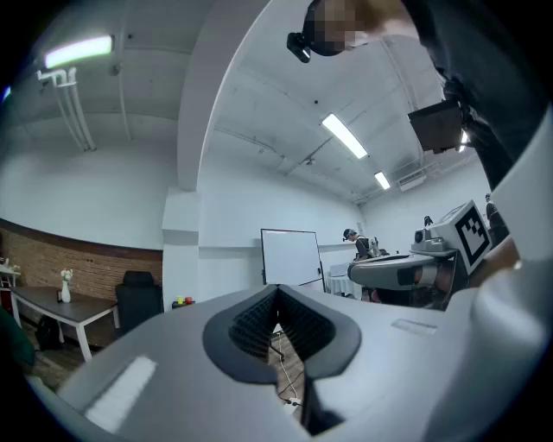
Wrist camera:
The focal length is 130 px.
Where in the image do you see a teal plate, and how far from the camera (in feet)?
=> The camera can't see the teal plate from here.
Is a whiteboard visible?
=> Yes
